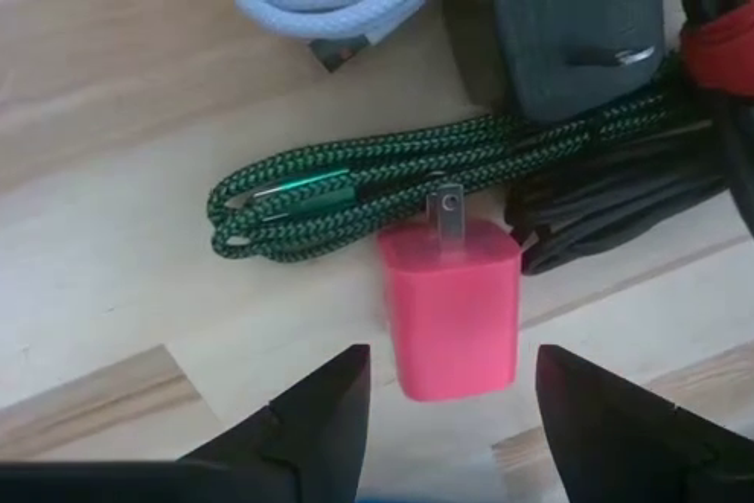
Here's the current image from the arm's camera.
Tell me how far the end effector's fingertips are from the pink charger. Use m. Digits only.
Answer:
0.025
